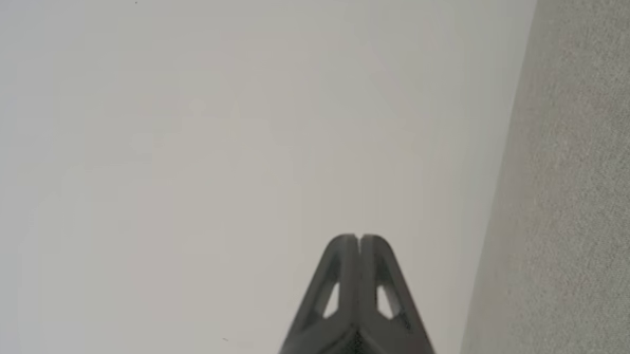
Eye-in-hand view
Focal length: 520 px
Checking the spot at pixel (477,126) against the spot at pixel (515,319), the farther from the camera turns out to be the spot at pixel (477,126).
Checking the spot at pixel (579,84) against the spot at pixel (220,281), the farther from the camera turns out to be the spot at pixel (220,281).
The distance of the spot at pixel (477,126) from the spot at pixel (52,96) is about forty-six centimetres.
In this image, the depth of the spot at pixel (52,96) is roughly fifty-five centimetres.
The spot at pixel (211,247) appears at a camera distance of sixty-three centimetres.
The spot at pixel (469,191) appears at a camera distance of sixty-one centimetres.
